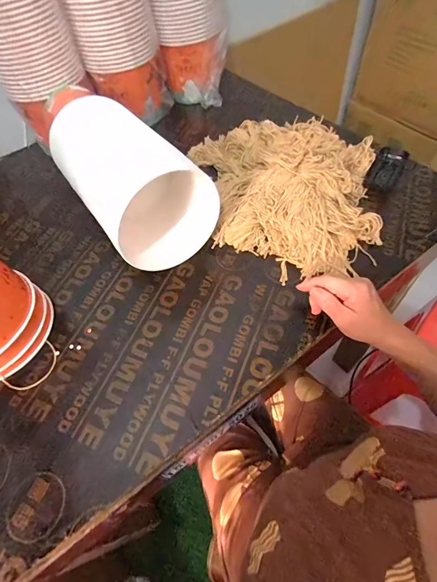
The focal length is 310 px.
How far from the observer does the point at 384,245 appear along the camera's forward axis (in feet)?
1.64

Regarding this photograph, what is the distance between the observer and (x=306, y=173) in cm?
53.0

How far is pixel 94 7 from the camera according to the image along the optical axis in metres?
0.55

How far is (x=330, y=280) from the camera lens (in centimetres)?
39.9

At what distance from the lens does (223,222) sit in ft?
1.76

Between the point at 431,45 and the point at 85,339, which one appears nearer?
the point at 85,339

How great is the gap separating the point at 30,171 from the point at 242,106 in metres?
0.54

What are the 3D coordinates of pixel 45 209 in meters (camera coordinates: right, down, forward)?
(-0.349, -0.165, 0.629)

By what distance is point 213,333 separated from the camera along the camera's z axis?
44.2 centimetres

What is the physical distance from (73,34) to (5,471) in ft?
2.38

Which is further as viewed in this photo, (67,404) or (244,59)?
(244,59)

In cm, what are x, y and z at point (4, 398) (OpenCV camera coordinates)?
(-28.3, 14.3, 41.3)

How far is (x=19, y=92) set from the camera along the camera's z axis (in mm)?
580

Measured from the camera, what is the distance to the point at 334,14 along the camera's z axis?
3.638ft

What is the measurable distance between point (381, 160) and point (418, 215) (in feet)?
0.43

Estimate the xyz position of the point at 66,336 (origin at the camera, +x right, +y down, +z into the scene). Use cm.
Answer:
(-22.3, 6.7, 45.8)

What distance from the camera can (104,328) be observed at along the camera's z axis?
0.46 metres

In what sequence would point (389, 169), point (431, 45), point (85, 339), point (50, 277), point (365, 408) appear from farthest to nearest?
point (431, 45) → point (365, 408) → point (389, 169) → point (50, 277) → point (85, 339)

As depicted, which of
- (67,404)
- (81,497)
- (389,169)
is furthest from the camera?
(389,169)

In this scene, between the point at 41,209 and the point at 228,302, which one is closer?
the point at 228,302

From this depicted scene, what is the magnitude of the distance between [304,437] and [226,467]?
14.9 centimetres

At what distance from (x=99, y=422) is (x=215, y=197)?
341 millimetres

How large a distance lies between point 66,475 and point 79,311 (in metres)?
0.22
